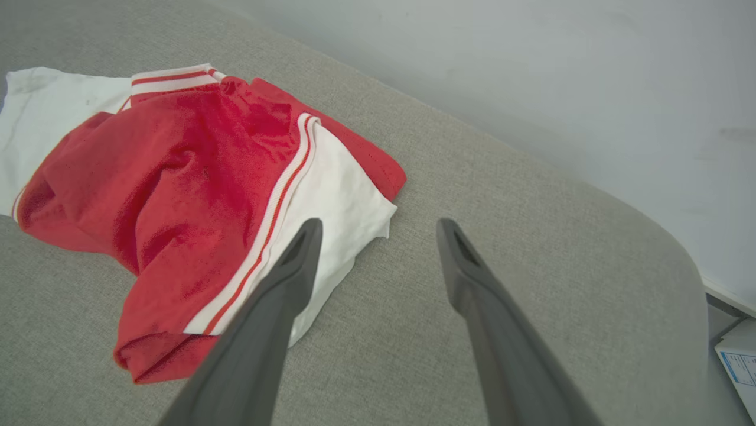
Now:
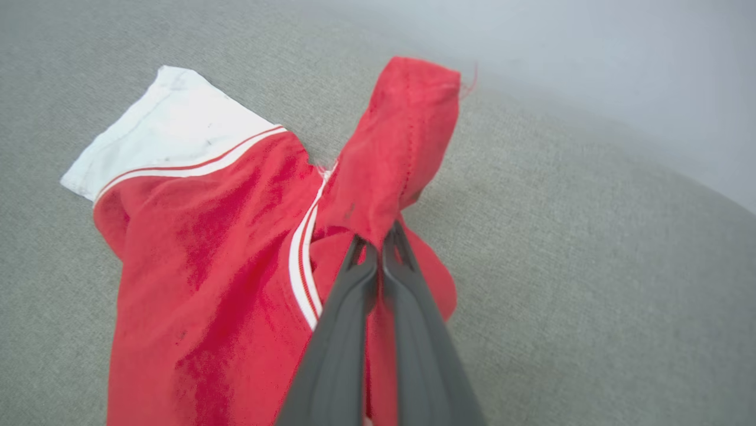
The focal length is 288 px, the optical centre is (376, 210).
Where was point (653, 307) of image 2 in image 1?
[547, 316]
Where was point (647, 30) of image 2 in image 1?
[563, 49]
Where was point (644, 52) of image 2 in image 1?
[561, 69]
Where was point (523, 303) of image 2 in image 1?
[430, 320]
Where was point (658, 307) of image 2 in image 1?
[552, 315]
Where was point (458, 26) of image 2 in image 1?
[394, 36]
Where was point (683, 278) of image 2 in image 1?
[575, 287]
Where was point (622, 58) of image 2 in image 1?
[542, 74]
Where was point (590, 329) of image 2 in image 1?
hidden
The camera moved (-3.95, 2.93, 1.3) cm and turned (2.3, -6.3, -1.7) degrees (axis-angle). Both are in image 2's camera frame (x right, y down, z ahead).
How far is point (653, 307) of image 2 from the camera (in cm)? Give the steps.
Same point in image 1: (547, 316)
Lens distortion: too large to triangulate
Depth ~ 20.1 cm
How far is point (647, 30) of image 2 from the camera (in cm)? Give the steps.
Same point in image 1: (563, 49)
Lens distortion: too large to triangulate
Depth ~ 30.6 cm
